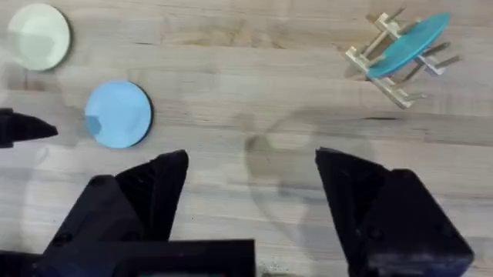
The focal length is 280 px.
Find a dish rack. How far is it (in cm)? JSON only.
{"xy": [394, 91], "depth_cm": 43.0}
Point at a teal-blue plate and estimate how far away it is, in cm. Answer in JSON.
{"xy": [407, 45], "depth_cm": 36.8}
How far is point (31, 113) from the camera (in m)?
0.493
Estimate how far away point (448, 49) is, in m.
0.434
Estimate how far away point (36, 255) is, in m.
0.494
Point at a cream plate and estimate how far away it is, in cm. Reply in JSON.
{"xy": [38, 36], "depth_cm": 48.5}
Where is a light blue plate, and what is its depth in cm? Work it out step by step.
Position in the image: (118, 113)
Edges: (119, 80), (119, 148)
Apparent size = 148 − 80 = 68 px
Real size ≈ 11.4 cm
Distance from the camera = focal length × real size / apparent size = 280 × 11.4 / 68 = 46.9 cm
